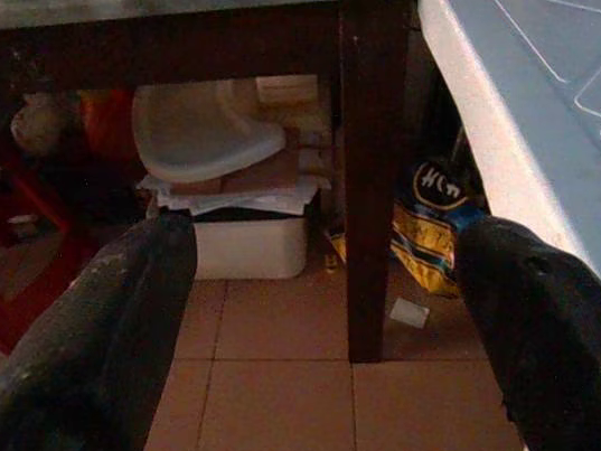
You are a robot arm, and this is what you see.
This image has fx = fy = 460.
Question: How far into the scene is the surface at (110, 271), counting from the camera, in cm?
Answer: 7.1

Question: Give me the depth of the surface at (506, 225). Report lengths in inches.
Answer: 3.7

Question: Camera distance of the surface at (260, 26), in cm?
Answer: 39.3

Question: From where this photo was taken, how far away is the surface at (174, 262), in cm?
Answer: 8.7

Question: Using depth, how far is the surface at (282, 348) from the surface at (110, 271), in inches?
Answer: 33.5

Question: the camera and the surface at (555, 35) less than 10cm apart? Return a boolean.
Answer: false

